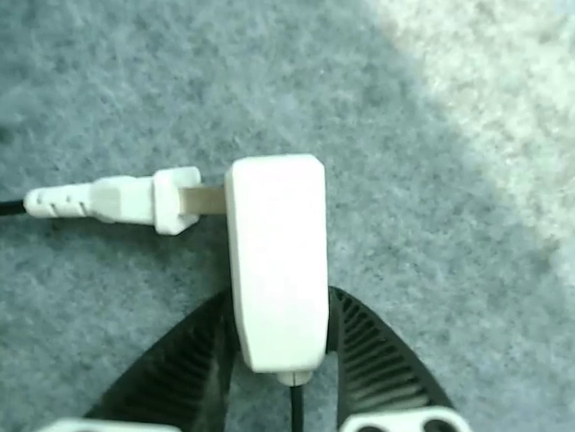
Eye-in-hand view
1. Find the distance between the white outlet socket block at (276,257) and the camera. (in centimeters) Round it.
Roughly 10 cm.
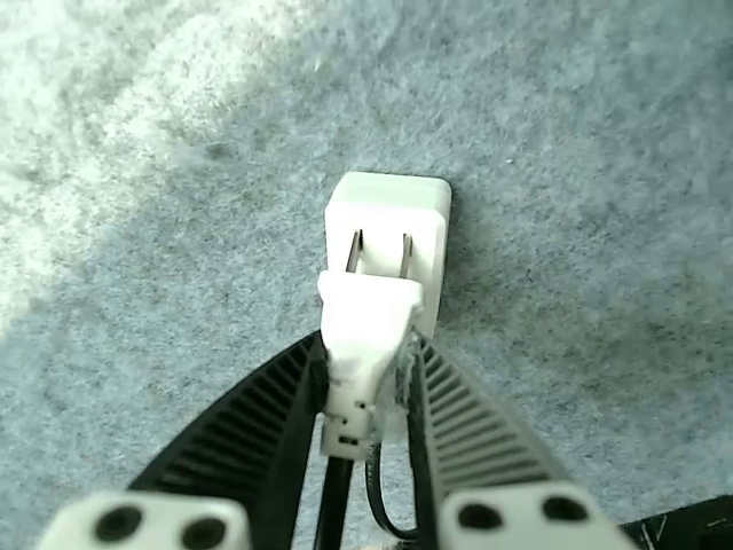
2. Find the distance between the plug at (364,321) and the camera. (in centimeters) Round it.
Roughly 12 cm.
